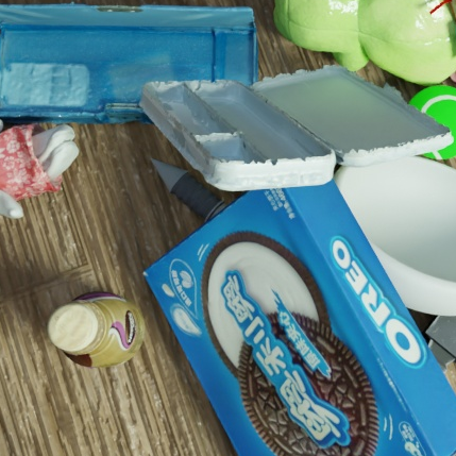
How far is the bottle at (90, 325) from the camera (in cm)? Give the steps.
Edge pixels: (47, 329), (144, 329)
Actual size ≈ 7.5 cm
Size in the image = 144 - 47 = 97 px
Focal length ≈ 980 px
Depth = focal length · actual size / size in the image = 980 · 7.5 / 97 = 75.8 cm
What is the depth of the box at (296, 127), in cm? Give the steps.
Edge pixels: (167, 139), (428, 117)
Actual size ≈ 19.9 cm
Size in the image = √((428 - 167)² + (139 - 117)²) = 262 px
Depth = focal length · actual size / size in the image = 980 · 19.9 / 262 = 74.4 cm
